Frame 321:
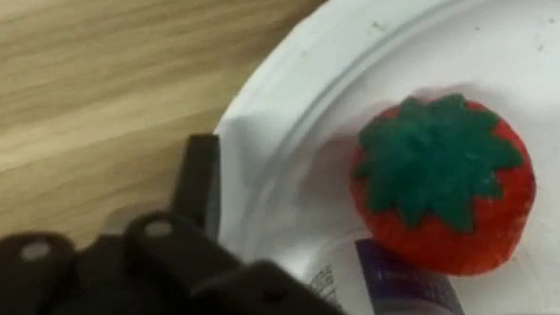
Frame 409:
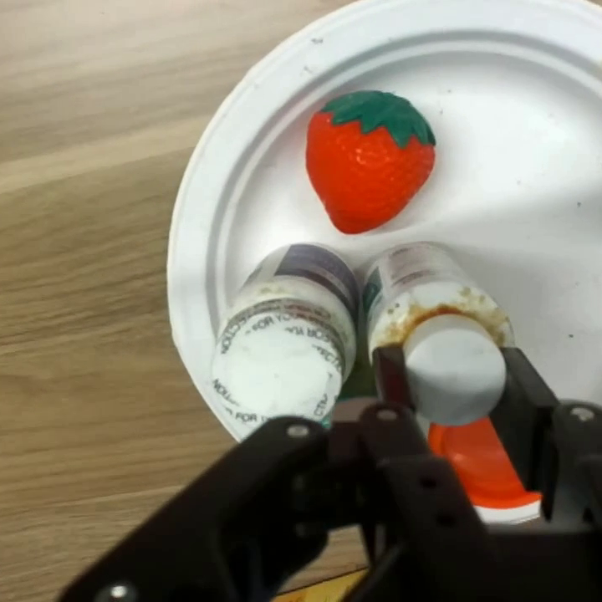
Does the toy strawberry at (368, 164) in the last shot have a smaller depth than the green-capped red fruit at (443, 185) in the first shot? no
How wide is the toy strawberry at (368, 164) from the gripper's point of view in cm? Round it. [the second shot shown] approx. 4 cm
